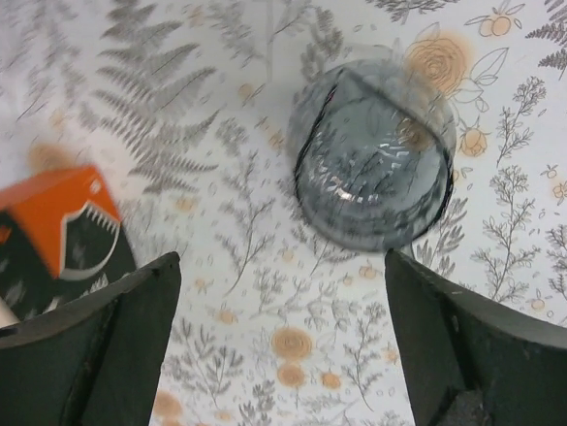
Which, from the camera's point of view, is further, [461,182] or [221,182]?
[221,182]

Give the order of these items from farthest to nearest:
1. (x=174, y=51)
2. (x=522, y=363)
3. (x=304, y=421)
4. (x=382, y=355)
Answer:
(x=304, y=421)
(x=382, y=355)
(x=174, y=51)
(x=522, y=363)

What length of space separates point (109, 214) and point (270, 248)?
0.456ft

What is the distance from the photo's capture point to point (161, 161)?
30.6 cm

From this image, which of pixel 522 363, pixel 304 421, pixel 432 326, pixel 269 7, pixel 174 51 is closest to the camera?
pixel 522 363

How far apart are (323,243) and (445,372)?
0.716 feet

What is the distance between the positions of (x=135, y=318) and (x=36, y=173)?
296 mm

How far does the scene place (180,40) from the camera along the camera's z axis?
26.5cm

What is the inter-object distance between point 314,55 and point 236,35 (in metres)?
0.055

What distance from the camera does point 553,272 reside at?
28.4cm

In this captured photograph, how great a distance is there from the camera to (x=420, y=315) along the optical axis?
10.8 centimetres

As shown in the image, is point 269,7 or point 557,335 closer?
point 557,335

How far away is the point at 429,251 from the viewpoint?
0.969 ft

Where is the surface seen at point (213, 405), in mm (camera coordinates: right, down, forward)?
(-76, 209, 413)

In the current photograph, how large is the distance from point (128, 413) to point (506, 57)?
0.270 meters

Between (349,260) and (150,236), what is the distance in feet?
0.572

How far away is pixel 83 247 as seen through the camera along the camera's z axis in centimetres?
28.5

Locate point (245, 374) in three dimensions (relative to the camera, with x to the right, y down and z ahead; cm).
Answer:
(-3.8, 16.3, 38.5)

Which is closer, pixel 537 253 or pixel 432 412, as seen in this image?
pixel 432 412

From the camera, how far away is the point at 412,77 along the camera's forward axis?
24.8cm

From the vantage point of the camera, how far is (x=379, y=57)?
247 millimetres

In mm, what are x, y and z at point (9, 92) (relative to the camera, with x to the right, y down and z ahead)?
(-222, -97, 305)

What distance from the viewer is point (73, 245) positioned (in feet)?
0.903
